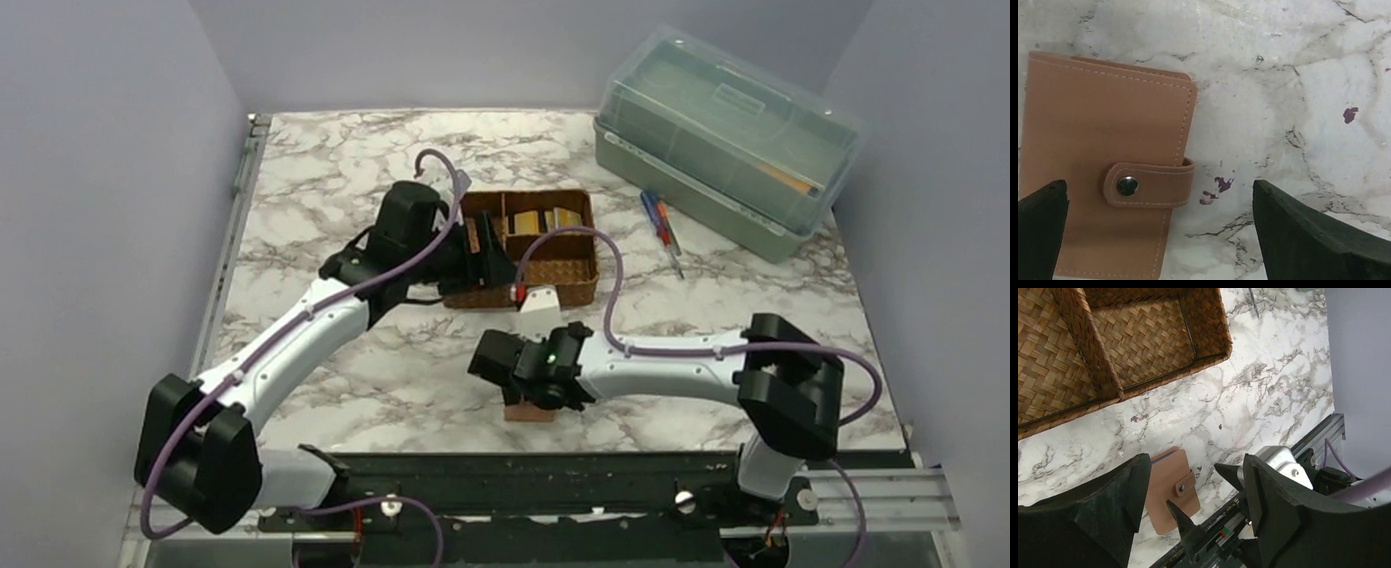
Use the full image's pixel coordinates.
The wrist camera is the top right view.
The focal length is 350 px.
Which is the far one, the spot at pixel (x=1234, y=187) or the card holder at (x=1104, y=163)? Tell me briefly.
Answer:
That's the spot at pixel (x=1234, y=187).
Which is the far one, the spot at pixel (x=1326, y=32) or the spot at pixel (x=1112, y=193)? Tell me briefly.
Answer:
That's the spot at pixel (x=1326, y=32).
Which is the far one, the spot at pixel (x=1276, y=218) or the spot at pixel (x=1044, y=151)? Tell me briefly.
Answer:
That's the spot at pixel (x=1044, y=151).
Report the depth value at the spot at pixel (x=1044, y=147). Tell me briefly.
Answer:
Around 15.2 centimetres.
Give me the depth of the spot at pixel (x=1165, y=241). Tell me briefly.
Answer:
About 17.4 centimetres.
